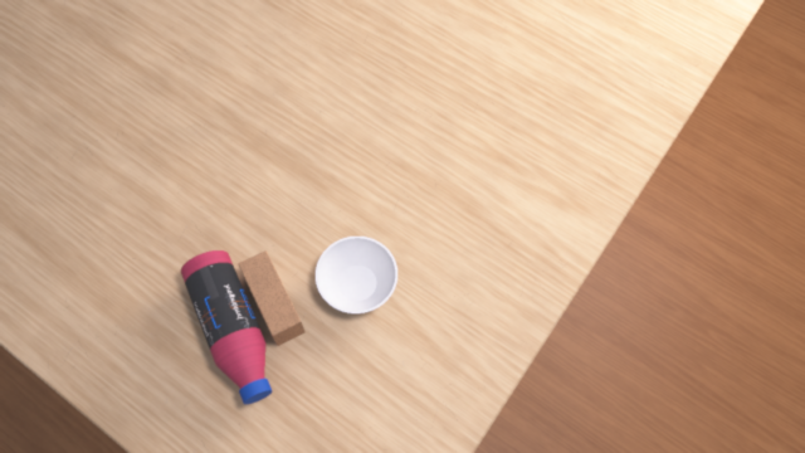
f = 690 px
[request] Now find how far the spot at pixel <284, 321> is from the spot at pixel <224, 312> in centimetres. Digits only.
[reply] 6
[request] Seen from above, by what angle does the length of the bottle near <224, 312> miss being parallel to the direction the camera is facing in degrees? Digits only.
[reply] 29
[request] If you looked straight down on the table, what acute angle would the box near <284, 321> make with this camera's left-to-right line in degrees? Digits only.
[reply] 62
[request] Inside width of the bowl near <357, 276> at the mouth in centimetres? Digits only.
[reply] 8
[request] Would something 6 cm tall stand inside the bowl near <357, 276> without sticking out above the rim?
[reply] No.
